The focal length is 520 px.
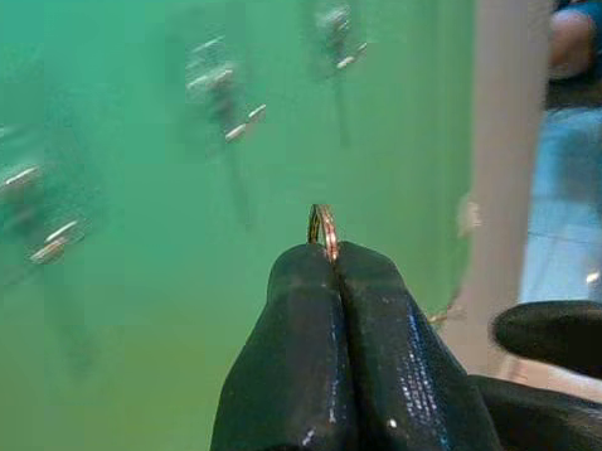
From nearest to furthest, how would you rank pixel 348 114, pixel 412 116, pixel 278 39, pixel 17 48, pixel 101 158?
pixel 17 48, pixel 101 158, pixel 278 39, pixel 348 114, pixel 412 116

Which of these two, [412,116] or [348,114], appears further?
[412,116]

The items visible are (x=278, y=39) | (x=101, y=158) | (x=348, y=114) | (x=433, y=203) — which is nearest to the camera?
(x=101, y=158)

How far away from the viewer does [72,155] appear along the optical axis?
0.17m

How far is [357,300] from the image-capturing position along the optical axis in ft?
0.24

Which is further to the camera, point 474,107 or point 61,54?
point 474,107

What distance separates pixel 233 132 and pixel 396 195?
19.3 centimetres

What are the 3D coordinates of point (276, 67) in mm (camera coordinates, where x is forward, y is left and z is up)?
(247, 12, 76)

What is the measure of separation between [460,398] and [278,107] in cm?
20.9

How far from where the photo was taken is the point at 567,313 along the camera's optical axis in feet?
0.60

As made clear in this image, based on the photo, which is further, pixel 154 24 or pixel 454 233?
pixel 454 233

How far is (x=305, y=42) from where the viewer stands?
0.858ft

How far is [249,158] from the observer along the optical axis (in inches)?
9.54

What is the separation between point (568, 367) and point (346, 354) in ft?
0.51

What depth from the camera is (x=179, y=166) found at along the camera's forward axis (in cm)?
20.9

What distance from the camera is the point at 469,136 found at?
524 mm

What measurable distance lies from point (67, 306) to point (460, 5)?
39.6 cm

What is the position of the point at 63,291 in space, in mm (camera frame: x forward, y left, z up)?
(174, 82, -23)

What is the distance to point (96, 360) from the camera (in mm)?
190

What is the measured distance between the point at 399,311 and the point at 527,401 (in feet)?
0.36

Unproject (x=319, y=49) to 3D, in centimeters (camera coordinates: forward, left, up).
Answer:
(27.2, -1.0, 9.4)

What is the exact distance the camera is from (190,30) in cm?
20.0
